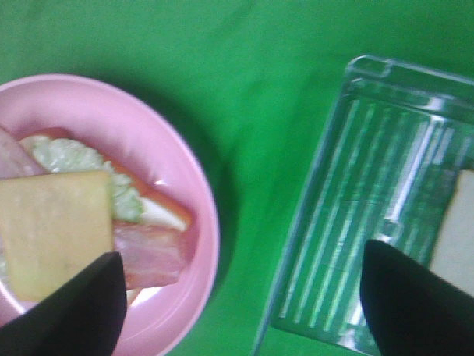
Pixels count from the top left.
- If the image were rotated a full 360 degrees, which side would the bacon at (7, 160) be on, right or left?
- left
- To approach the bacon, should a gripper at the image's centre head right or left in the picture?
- left
